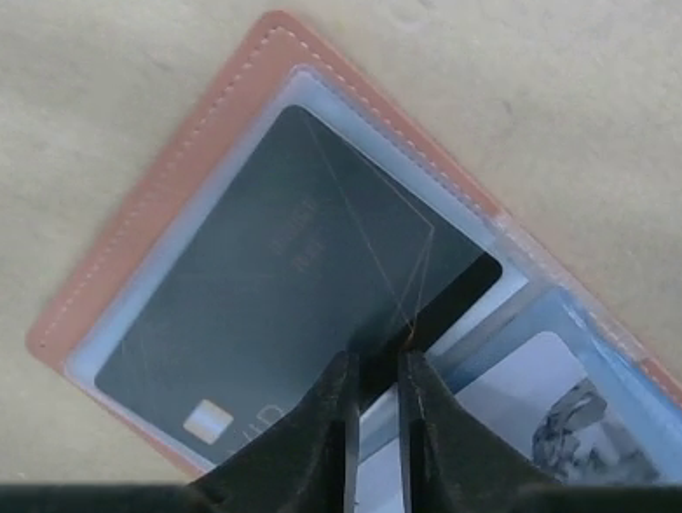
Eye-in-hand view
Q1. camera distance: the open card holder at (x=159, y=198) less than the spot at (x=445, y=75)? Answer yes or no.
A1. No.

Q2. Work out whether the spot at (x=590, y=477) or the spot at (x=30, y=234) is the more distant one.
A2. spot at (x=30, y=234)

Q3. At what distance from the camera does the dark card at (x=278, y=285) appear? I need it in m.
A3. 0.152

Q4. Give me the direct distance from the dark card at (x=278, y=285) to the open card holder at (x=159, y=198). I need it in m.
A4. 0.032

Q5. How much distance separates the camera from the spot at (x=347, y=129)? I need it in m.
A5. 0.137

